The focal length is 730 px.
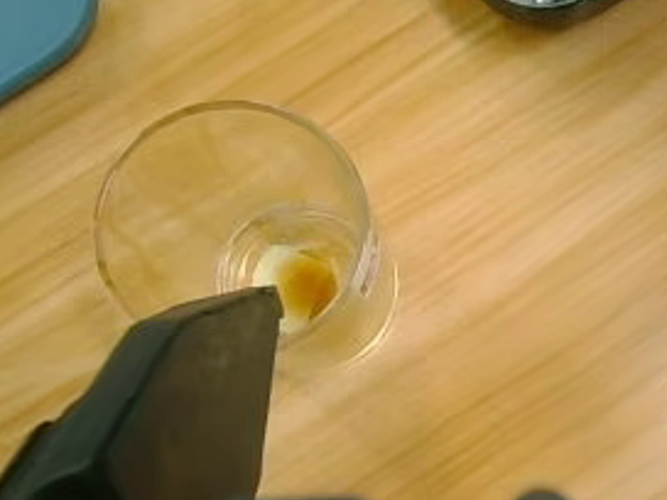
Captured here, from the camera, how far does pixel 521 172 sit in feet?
0.916

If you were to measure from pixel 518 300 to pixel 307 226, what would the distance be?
0.277 ft

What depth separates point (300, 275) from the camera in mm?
285

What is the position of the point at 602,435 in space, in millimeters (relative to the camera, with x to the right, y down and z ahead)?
(96, 67, 249)

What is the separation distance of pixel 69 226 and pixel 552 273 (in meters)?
0.182

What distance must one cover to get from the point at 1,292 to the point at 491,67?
0.202 meters

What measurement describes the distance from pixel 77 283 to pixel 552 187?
0.595 feet

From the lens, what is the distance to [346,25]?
12.09 inches

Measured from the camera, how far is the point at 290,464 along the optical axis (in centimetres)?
27.0

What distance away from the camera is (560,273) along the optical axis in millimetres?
267

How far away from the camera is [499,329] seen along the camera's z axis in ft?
0.874

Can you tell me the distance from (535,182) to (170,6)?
0.158 meters

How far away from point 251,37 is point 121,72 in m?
0.051

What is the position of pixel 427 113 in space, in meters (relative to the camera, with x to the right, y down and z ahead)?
(0.037, -0.053, 0.292)

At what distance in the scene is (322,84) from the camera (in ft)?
0.995

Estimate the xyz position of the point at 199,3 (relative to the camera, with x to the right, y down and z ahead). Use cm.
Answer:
(-4.9, -9.5, 32.1)

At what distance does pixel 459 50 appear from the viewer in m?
0.296

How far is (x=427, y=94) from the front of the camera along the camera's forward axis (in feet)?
0.965
